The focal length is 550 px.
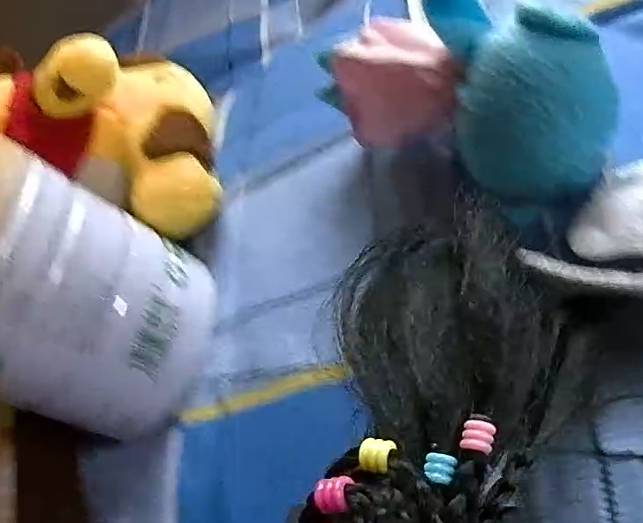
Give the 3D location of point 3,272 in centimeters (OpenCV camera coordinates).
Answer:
(-14.3, -0.2, 21.3)

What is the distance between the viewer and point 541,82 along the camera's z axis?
16.4 centimetres

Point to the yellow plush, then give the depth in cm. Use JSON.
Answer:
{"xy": [54, 130], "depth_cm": 30.0}

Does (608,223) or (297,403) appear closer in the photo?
(608,223)

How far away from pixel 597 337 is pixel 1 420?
1.395ft

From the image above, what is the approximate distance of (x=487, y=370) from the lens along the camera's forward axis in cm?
12.2

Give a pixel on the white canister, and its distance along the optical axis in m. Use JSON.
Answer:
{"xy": [61, 297], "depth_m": 0.234}

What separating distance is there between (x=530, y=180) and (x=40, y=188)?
21.6cm

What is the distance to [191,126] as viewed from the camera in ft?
1.080

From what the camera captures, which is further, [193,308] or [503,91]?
[193,308]

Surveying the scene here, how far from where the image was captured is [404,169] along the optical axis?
26.2cm

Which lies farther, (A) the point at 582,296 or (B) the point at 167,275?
(B) the point at 167,275

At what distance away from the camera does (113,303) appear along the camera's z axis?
254mm

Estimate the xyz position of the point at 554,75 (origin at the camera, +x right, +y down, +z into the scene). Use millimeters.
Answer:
(73, -65, 162)

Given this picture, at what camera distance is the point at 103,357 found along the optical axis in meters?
0.254

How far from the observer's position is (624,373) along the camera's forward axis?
0.150 metres

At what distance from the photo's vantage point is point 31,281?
22.4 centimetres

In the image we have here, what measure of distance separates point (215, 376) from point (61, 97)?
181 millimetres

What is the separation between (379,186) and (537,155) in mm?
103
